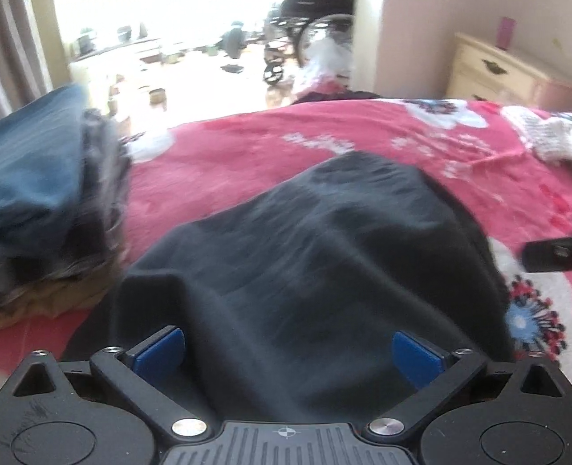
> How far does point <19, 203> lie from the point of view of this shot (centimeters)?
Point <19, 203> appears at a camera distance of 17.2 cm.
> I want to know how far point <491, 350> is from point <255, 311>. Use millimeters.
The 3D distance between point <491, 350> and point <255, 311> comes to 160 mm.
